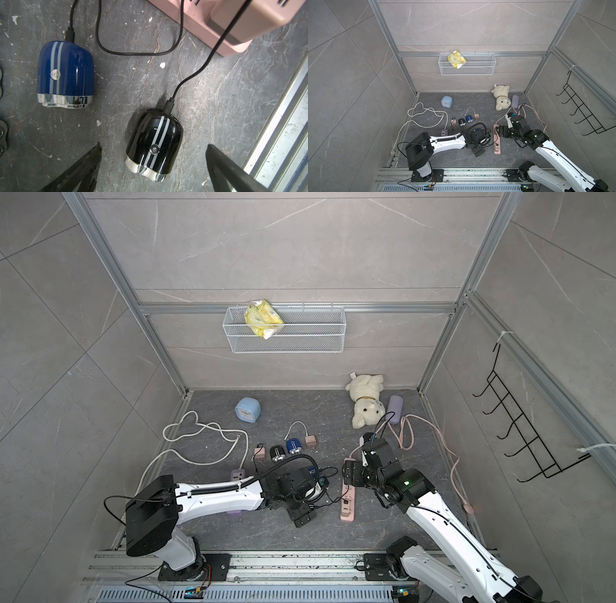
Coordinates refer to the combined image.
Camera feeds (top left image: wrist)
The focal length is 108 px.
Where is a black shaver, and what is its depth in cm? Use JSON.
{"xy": [154, 147], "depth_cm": 11.0}
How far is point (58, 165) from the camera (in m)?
0.149
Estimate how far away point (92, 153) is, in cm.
8.5
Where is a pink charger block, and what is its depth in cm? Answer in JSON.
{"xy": [250, 15], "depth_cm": 7.1}
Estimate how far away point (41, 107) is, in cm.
14.5
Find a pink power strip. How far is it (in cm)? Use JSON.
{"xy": [208, 31], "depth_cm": 10.9}
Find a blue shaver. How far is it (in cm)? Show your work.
Location: (65, 73)
Opposite edges: (65, 107), (67, 41)
Size in pixels = √((67 - 65)² + (107 - 41)²) = 66 px
Real size ≈ 6.6 cm
Depth = focal length · real size / size in pixels = 108 · 6.6 / 66 = 10.8 cm
